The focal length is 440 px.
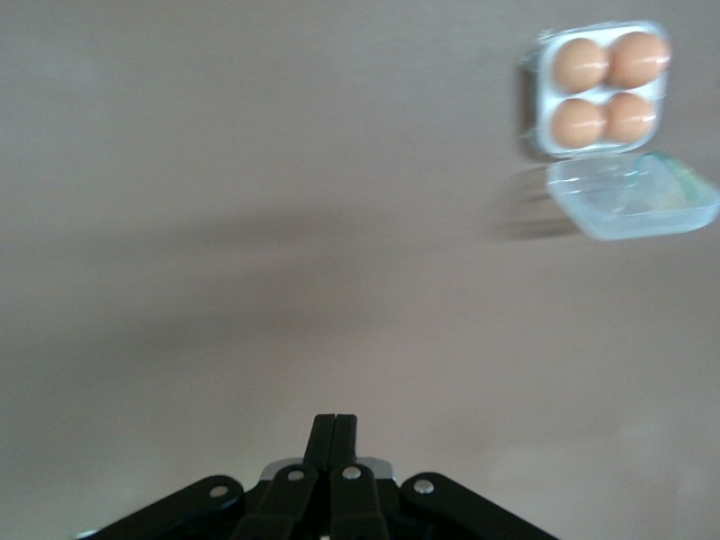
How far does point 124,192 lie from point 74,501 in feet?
1.30

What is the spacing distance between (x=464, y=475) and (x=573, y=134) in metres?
0.42

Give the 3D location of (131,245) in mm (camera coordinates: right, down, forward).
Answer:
(-228, -29, 425)

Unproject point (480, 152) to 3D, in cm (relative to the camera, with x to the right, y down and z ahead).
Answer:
(11.1, -11.6, 41.3)

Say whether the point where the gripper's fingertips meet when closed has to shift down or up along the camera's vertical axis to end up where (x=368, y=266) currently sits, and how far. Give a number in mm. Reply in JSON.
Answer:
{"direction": "up", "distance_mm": 71}

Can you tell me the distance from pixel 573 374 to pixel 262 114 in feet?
1.44

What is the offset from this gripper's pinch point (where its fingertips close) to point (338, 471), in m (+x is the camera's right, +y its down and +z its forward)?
(0.003, -0.008, -0.045)

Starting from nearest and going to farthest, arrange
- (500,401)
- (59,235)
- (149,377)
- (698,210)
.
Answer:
(698,210) < (59,235) < (149,377) < (500,401)

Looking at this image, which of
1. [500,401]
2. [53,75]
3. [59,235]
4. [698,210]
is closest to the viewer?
[698,210]

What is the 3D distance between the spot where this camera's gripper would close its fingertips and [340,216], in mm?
289

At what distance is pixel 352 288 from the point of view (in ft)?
1.49

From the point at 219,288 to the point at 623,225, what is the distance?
0.36 meters

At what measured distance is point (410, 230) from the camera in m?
0.43

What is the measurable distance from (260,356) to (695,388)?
0.52 meters

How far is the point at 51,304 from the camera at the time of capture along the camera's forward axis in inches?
17.37

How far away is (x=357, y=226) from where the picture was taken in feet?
1.42

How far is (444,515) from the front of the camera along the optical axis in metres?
0.10

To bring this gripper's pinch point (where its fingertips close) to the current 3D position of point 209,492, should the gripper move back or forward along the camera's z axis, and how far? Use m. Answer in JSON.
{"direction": "back", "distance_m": 0.057}

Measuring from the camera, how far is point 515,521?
96 millimetres

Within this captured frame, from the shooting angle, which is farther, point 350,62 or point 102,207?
point 102,207

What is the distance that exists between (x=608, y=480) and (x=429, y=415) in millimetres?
270

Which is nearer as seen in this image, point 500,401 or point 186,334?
point 186,334

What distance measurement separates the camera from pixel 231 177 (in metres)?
0.41

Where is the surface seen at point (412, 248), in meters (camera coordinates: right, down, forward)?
(0.049, -0.027, 0.442)

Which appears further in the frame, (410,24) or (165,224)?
(165,224)

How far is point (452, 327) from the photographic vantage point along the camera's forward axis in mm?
476

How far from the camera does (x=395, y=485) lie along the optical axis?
0.12 m
